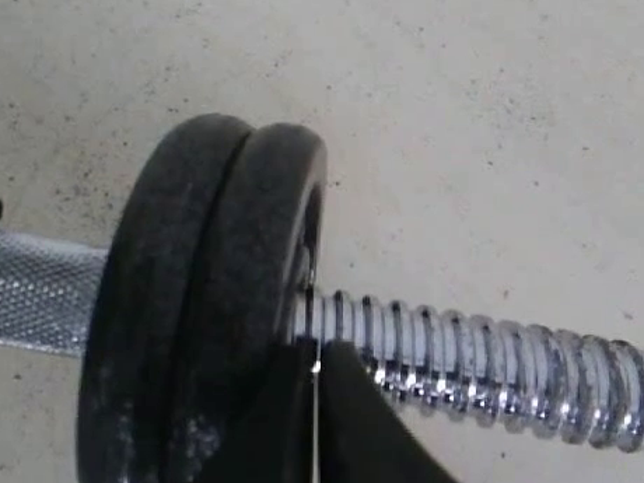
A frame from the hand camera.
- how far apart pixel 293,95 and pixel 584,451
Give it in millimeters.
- 132 mm
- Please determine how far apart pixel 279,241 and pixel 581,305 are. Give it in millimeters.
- 127 mm
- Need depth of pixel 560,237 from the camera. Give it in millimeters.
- 205 mm
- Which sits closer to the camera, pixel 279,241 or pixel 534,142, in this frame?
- Pixel 279,241
